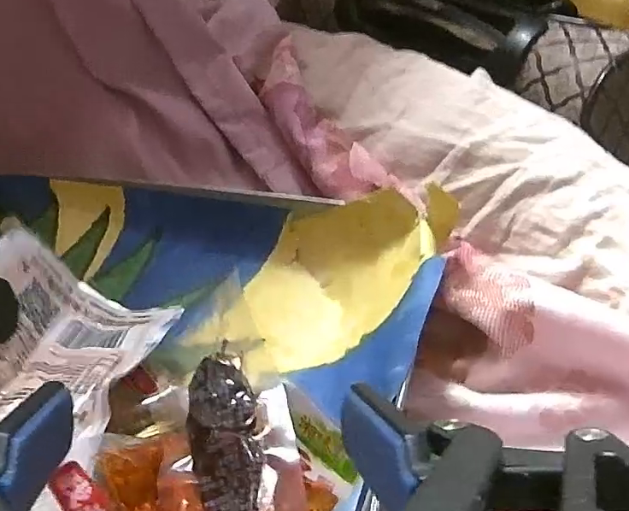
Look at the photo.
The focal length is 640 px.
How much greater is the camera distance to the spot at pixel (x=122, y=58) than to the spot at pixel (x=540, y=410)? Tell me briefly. It's 193 millimeters farther away.
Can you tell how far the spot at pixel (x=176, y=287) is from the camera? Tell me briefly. Close to 325 millimeters.
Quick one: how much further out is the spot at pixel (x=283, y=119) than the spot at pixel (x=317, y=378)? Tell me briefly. Close to 124 millimeters.
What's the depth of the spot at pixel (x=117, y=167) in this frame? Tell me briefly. About 418 millimeters.
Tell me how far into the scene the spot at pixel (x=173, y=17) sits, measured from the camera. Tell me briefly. 428 millimeters, roughly.
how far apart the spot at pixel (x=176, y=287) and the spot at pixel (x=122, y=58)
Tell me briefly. It comes to 209 millimeters.
